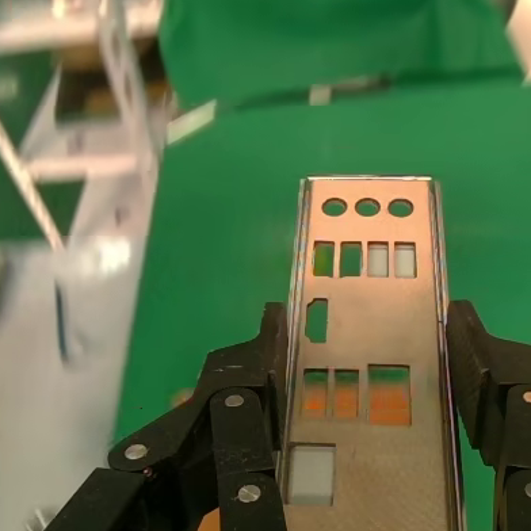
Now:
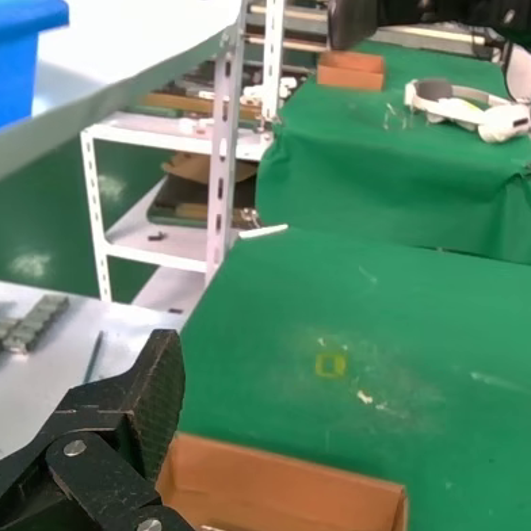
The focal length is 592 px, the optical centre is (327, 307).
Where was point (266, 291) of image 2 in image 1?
[218, 195]
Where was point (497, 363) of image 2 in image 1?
[482, 206]
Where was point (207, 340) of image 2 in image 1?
[176, 263]
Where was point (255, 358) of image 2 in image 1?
[231, 275]
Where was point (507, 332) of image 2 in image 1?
[483, 167]
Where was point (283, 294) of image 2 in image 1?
[238, 192]
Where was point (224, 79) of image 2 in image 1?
out of view
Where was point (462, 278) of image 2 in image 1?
[421, 116]
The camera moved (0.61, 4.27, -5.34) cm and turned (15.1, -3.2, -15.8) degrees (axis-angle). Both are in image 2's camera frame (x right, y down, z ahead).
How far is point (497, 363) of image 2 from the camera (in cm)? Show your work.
Match in image 1: (482, 206)
Lens distortion: small
Without the rotation = (482, 206) rotated by (-15.1, 3.2, 15.8) degrees = (518, 412)
Parallax in y = 412 − 363 = 49 px
Pixels from centre = 412 − 307 = 105 px
Depth = (focal length × move down − pixels from centre × move ahead) / parallax = (592 × 4.27 − 105 × (-5.34)) / 49 = (2527.84 − (-560.7)) / 49 = 3088.54 / 49 = 63.0 cm
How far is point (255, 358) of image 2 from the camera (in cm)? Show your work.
Match in image 1: (231, 275)
Lens distortion: small
Without the rotation = (231, 275) rotated by (-15.1, 3.2, 15.8) degrees = (254, 410)
Parallax in y = 410 − 358 = 52 px
Pixels from centre = 410 − 307 = 103 px
Depth = (focal length × move down − pixels from centre × move ahead) / parallax = (592 × 4.27 − 103 × (-5.34)) / 52 = (2527.84 − (-550.02)) / 52 = 3077.86 / 52 = 59.2 cm
